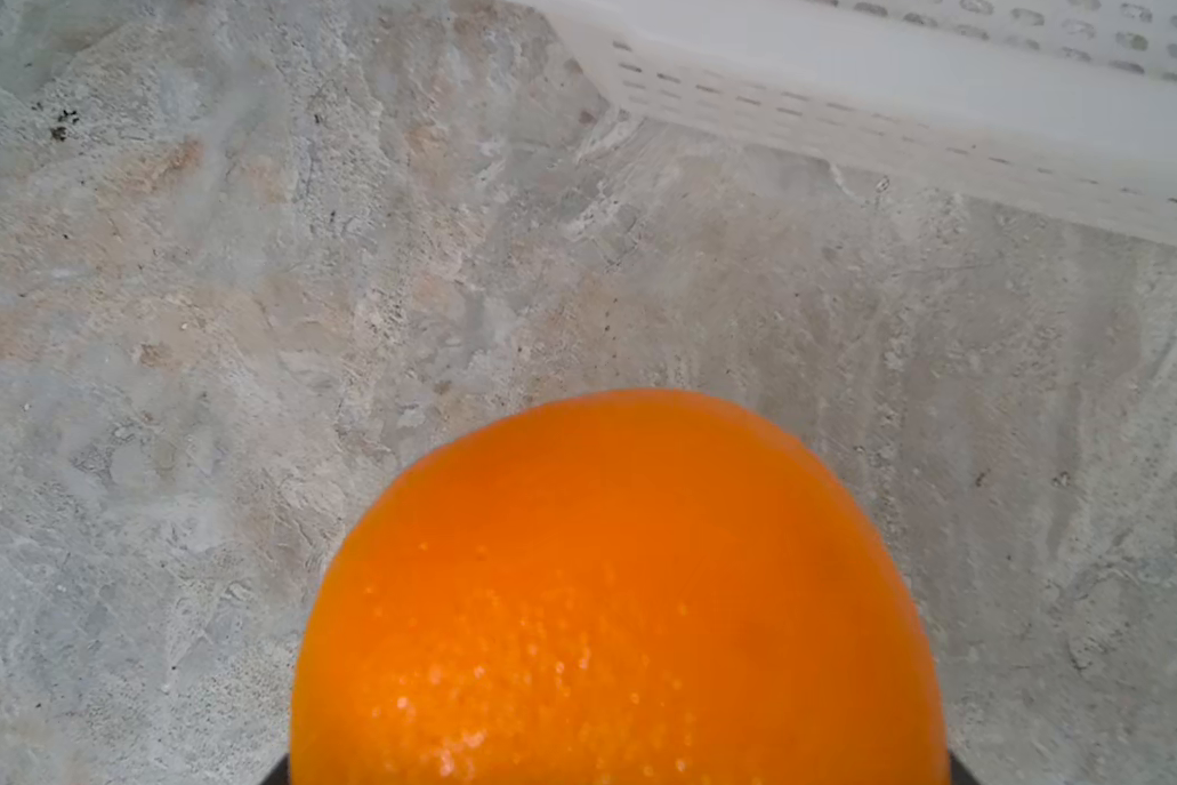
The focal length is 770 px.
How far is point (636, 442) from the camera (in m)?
0.078
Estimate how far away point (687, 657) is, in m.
0.067
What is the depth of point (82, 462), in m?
0.236
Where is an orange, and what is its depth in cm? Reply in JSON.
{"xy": [618, 755], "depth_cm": 6.5}
